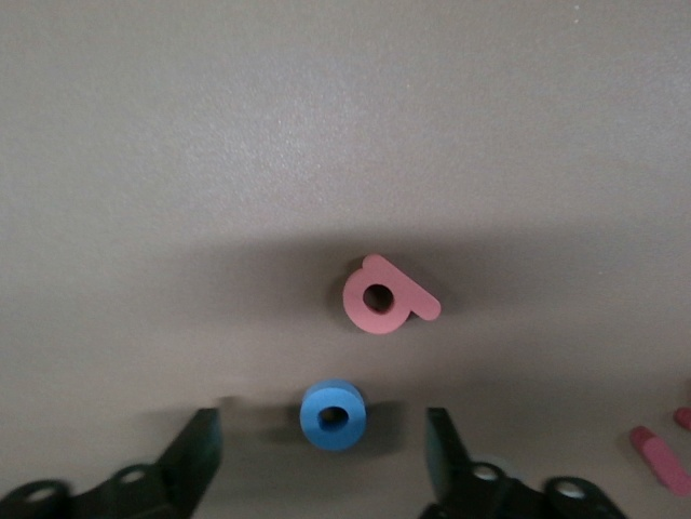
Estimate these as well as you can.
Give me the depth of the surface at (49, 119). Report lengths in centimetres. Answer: 14.4 cm
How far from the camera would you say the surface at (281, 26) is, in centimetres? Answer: 14.1 cm
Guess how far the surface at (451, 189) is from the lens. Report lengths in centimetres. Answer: 15.0 cm
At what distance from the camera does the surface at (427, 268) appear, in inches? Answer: 6.0 in
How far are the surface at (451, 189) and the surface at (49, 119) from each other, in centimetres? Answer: 14.3 cm
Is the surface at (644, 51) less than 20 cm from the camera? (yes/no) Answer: yes
